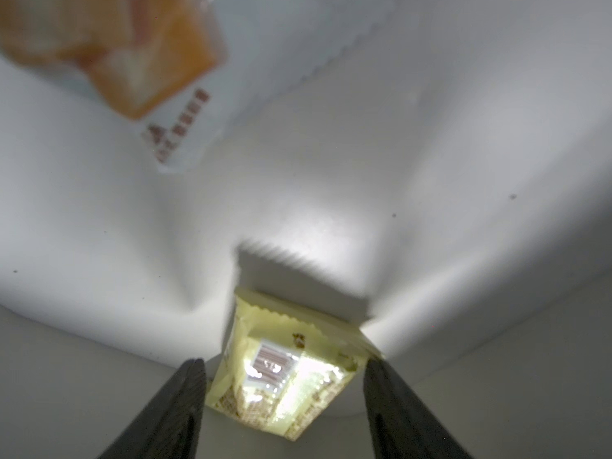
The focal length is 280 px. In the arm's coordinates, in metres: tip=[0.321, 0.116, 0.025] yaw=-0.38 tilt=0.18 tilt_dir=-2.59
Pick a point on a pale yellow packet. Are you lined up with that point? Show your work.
Pale yellow packet: at (295, 354)
Going straight down, the gripper lands at: (289, 369)
Offset right in the image ≈ 0.002 m
Offset up in the image ≈ 0.008 m
Image right, in the arm's axes = (cos(yaw), sin(yaw)) = (cos(-0.38), sin(-0.38)) = (0.929, -0.371)
Image up, in the arm's axes = (-sin(yaw), cos(yaw)) = (0.371, 0.929)
Move = offset right × image right + offset up × image up = 0.002 × (0.929, -0.371) + 0.008 × (0.371, 0.929) = (0.005, 0.007) m
Goal = tip + move = (0.321, 0.116) + (0.005, 0.007) = (0.326, 0.123) m
Distance to move = √(0.005² + 0.007²) = 0.009 m
Lined up (within 0.02 m)? 0.009 < 0.02, so yes
